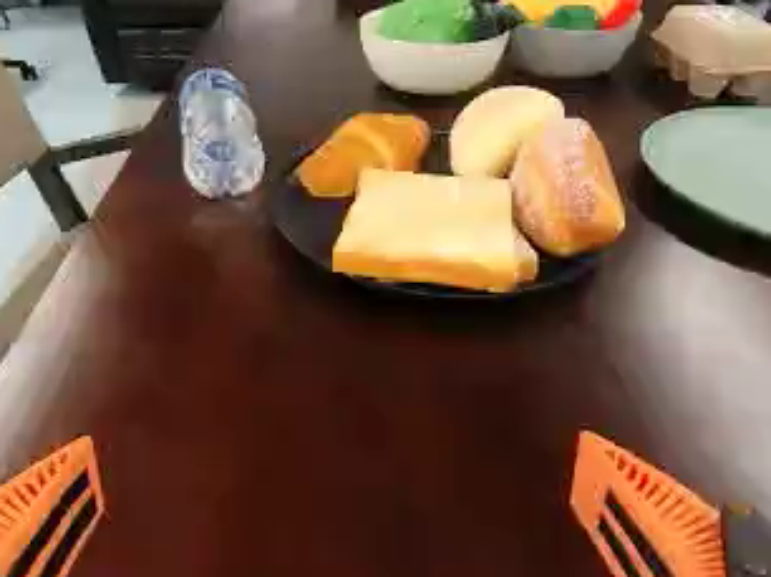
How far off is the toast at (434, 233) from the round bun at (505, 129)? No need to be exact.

15 cm.

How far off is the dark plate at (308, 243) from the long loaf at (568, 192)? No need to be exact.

17 cm.

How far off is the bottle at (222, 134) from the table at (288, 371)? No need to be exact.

23 cm.

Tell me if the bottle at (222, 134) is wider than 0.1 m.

No.

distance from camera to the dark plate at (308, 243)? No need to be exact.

42 cm.

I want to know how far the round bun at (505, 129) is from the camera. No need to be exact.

47 cm.

